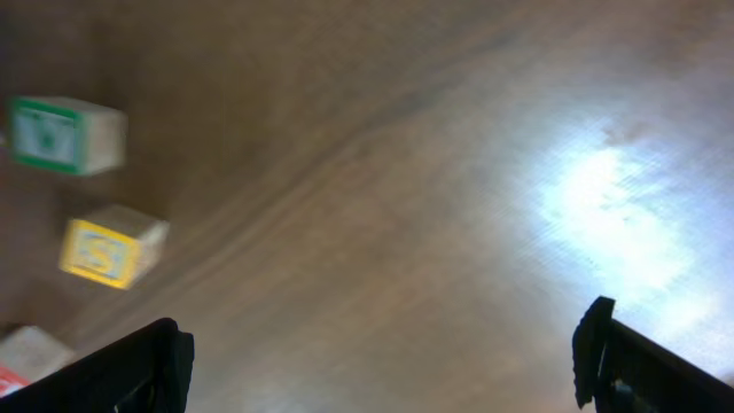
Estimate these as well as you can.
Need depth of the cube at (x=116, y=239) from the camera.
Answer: Somewhere near 0.183 m.
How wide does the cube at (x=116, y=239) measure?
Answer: Maybe 0.049 m.
